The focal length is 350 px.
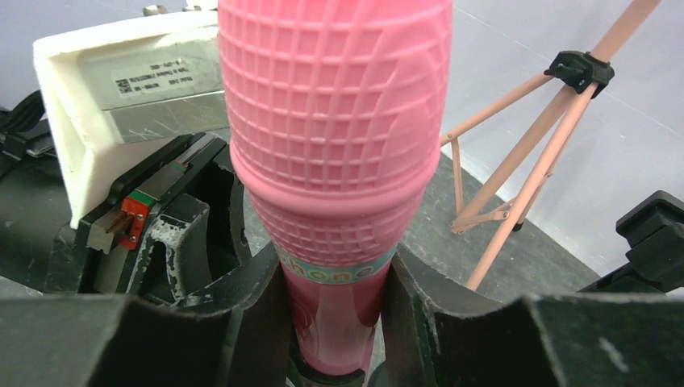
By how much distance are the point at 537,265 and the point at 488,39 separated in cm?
39.9

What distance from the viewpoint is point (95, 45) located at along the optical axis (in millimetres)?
77

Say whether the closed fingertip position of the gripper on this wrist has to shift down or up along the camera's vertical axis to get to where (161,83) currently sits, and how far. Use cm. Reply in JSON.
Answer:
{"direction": "up", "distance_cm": 4.3}

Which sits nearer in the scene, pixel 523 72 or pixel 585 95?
pixel 585 95

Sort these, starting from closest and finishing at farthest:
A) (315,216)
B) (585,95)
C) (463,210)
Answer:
(315,216) → (585,95) → (463,210)

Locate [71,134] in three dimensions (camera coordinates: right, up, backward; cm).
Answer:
(-6.7, 1.5, -8.6)

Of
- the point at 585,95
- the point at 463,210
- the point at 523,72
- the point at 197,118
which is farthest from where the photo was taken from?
the point at 523,72

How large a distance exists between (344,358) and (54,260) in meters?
0.10

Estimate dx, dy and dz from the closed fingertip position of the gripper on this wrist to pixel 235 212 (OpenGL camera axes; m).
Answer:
(-0.045, 0.009, -0.006)

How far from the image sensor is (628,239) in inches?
6.66

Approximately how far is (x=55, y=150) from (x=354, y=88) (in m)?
0.13

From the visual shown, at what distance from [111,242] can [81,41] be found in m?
0.05

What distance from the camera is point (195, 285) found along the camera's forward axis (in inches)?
4.82

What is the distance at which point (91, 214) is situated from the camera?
0.10 metres

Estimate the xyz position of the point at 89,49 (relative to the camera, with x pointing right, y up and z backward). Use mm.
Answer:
(-56, 33, -78)

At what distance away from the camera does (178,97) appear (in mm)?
85

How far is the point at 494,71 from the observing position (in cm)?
62.9

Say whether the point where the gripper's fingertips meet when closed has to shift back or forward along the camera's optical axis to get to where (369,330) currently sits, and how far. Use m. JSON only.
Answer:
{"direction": "back", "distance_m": 0.028}

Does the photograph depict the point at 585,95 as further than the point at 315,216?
Yes

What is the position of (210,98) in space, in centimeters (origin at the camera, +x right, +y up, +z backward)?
(-3.2, 2.4, -8.7)

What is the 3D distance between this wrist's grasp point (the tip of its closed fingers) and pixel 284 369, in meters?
0.06

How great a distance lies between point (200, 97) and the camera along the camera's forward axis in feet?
0.28

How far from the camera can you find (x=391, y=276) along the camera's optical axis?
0.10 metres

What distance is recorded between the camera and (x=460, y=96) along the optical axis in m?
0.69

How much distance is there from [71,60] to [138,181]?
0.140ft

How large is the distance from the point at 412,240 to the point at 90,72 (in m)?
0.48
